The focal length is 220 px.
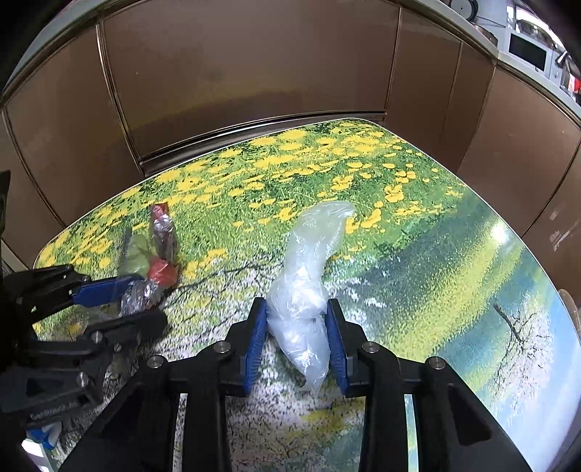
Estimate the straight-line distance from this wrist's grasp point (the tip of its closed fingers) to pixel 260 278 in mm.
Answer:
36

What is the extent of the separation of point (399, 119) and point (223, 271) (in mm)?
595

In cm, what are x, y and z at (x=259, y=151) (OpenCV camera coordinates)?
(-4.5, -11.7, 25.4)

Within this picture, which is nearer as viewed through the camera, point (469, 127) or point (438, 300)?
point (438, 300)

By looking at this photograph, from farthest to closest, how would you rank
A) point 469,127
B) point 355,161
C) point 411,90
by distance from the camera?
1. point 469,127
2. point 411,90
3. point 355,161

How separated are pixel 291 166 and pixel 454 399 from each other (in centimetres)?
23.7

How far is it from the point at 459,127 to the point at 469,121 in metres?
0.08

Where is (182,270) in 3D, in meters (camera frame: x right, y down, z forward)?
(-0.086, 0.017, 0.154)

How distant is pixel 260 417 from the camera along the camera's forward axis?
0.317 feet

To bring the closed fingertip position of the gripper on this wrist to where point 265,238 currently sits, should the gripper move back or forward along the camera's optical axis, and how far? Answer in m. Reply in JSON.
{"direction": "forward", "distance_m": 0.042}

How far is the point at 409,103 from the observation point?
0.45 meters

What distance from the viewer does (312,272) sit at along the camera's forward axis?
0.401ft

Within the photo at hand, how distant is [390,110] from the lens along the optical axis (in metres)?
0.46

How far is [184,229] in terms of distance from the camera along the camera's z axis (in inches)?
7.05

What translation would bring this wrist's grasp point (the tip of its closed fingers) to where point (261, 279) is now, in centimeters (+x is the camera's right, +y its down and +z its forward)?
(-2.4, -1.5, 2.1)

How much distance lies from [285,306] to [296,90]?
0.40 m

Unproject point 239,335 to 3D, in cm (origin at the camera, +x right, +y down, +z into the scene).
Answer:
(-2.4, 3.7, 8.7)

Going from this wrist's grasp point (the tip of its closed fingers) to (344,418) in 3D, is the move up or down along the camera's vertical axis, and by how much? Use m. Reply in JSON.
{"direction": "down", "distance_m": 0.058}

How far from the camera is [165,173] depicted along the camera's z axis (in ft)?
0.78

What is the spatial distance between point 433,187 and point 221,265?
0.764ft

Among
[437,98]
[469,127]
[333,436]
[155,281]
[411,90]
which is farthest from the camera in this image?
[469,127]

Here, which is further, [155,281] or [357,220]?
[357,220]

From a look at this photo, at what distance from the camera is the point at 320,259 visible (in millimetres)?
127

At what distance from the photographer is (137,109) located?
248 millimetres

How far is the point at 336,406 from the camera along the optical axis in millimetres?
100

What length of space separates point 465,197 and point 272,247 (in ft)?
0.76
